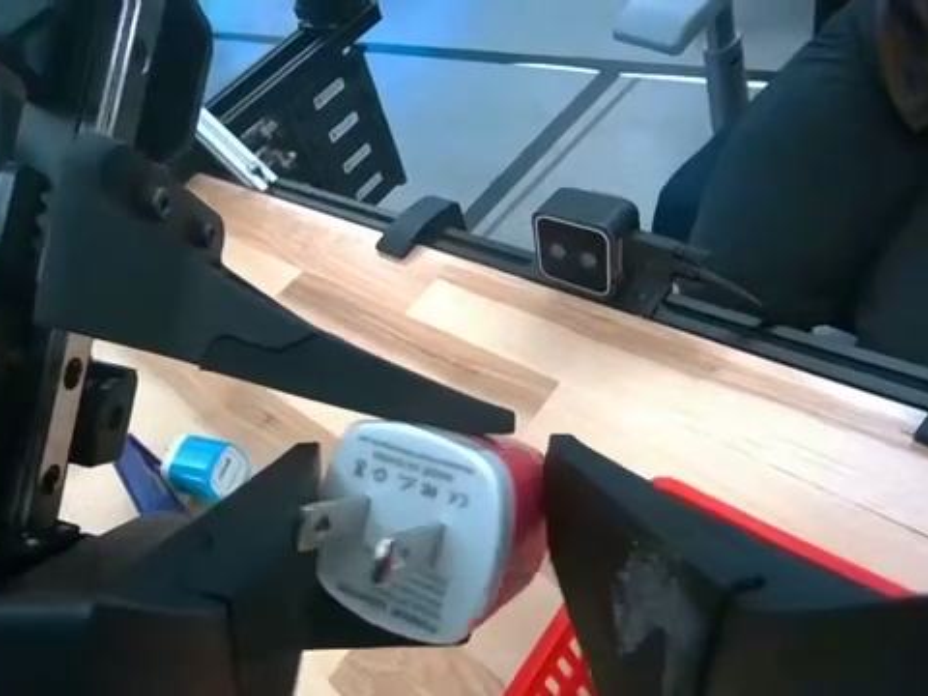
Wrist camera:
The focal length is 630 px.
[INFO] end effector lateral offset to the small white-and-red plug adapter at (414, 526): 0.2 in to the left
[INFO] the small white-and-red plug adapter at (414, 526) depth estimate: 3.6 in
